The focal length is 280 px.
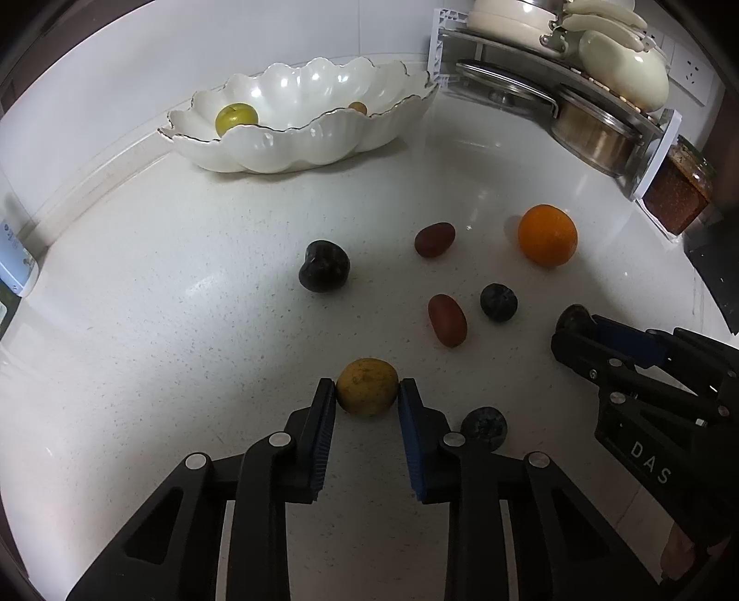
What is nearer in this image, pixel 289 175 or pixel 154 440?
pixel 154 440

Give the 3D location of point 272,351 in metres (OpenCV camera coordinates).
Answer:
(-0.050, 0.020, 0.143)

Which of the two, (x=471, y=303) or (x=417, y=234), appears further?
(x=417, y=234)

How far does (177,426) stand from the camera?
0.12m

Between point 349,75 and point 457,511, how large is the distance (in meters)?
0.44

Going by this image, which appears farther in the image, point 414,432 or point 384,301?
point 384,301

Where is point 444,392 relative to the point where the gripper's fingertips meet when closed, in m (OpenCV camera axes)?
(0.039, 0.004, 0.002)

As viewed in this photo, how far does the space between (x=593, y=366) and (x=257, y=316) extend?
0.590 ft

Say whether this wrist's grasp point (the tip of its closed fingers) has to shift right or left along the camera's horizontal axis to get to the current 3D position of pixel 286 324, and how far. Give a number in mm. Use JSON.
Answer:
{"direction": "left", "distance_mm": 44}

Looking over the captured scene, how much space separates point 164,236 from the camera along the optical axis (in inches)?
7.54

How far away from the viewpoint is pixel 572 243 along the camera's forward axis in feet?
0.50

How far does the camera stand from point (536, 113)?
1.244ft

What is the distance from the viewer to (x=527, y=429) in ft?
0.40

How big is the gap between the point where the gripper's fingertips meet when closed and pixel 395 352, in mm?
25

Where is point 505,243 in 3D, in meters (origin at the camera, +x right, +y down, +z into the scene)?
(0.100, -0.051, 0.184)

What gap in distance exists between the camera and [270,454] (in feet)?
0.22

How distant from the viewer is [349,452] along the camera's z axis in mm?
119

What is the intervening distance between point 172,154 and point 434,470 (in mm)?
443

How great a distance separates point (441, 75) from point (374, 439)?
56.1 centimetres

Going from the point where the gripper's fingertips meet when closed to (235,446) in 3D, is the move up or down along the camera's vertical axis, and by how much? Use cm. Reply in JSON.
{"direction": "down", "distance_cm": 3.0}

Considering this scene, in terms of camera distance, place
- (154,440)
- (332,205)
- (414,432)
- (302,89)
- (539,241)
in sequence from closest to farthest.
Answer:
1. (414,432)
2. (154,440)
3. (539,241)
4. (332,205)
5. (302,89)

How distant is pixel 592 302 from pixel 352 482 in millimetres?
199

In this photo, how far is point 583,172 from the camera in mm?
266

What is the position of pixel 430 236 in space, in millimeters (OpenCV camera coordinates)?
(39, -47, 167)

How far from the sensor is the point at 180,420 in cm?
12.2

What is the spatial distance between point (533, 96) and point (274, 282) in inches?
17.95

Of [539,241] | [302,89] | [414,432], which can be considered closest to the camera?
[414,432]
